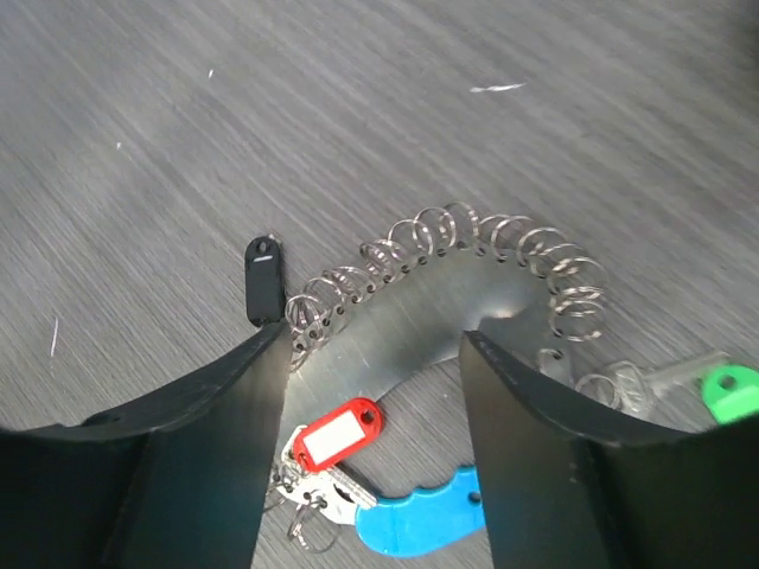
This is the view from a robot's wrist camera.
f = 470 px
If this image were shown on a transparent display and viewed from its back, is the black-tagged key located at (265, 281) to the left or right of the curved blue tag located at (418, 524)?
right
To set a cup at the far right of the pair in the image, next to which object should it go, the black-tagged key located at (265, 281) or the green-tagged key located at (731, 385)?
the green-tagged key
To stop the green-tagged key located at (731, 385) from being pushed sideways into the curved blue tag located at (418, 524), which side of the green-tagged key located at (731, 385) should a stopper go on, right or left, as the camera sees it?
left
